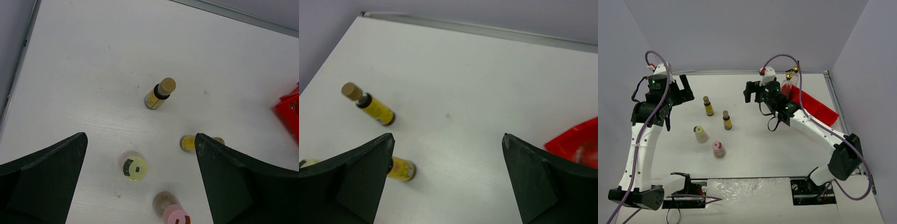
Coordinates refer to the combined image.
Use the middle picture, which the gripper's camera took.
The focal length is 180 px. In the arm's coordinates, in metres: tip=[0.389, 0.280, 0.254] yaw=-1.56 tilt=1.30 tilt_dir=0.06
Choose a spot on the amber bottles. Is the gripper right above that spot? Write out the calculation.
Amber bottles: at (371, 105)
Going straight down, the gripper lands at: (472, 172)
Offset right in the picture ≈ -0.190 m
Offset up in the picture ≈ 0.125 m
Picture right, in the arm's axes = (cos(yaw), sin(yaw)) = (cos(-1.56), sin(-1.56)) = (0.011, -1.000)
Picture up, in the arm's axes = (-sin(yaw), cos(yaw)) = (1.000, 0.011)
Move = offset right × picture right + offset up × picture up = -0.190 × (0.011, -1.000) + 0.125 × (1.000, 0.011) = (0.123, 0.191) m
Goal = tip + move = (0.389, 0.280) + (0.123, 0.191) = (0.512, 0.471) m
Length of the move = √(0.123² + 0.191²) = 0.227 m
Lined up (within 0.02 m)? 0.227 ≥ 0.02, so no
